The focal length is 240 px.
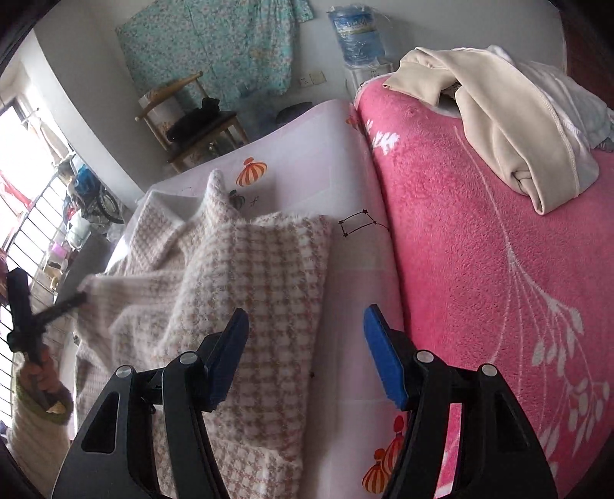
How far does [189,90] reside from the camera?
1209 millimetres

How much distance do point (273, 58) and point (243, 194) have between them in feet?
4.594

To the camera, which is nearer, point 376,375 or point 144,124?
point 376,375

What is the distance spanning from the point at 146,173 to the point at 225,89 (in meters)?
0.790

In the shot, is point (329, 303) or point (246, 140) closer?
point (329, 303)

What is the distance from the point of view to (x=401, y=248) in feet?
0.599

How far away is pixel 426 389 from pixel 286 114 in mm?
1486

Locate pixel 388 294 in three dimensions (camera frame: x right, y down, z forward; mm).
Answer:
(60, 29, 163)

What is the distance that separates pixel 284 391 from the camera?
130 mm

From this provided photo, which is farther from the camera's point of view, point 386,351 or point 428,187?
point 428,187

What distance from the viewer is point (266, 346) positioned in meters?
0.143

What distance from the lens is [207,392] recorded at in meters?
0.064

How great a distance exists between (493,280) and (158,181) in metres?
1.797

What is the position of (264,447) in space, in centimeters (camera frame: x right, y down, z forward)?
(-2.5, 11.7, 10.7)

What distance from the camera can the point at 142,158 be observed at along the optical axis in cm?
124.4

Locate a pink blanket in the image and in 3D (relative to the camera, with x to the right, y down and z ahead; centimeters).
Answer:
(480, 269), at (11.5, 1.0, 12.4)

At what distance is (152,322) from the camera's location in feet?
0.665

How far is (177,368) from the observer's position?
6.5cm
